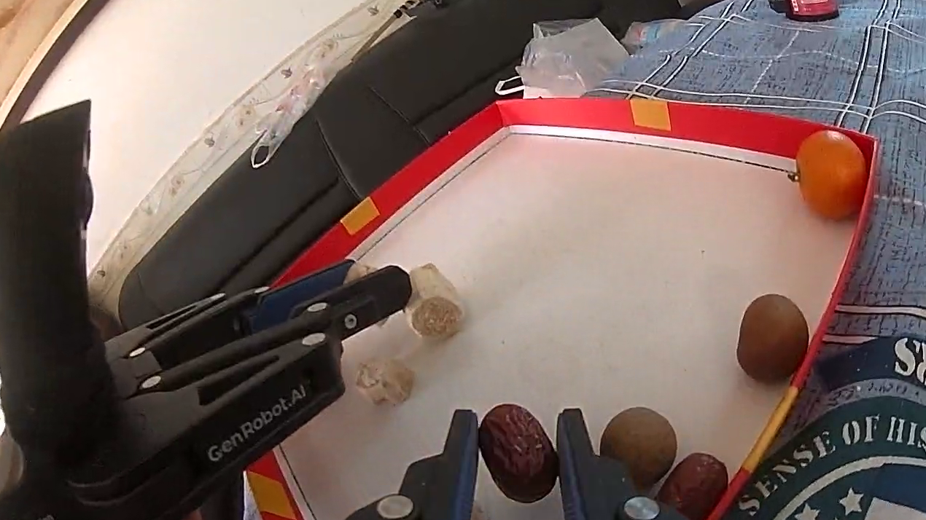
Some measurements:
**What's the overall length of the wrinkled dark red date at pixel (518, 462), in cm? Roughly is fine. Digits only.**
3

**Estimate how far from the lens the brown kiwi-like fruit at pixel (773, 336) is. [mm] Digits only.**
112

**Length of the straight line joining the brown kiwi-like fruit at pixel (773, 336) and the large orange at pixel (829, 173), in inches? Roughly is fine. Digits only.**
3

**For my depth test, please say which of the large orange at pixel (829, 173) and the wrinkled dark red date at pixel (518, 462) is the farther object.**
large orange

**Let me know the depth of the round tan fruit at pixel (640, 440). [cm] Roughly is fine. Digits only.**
11

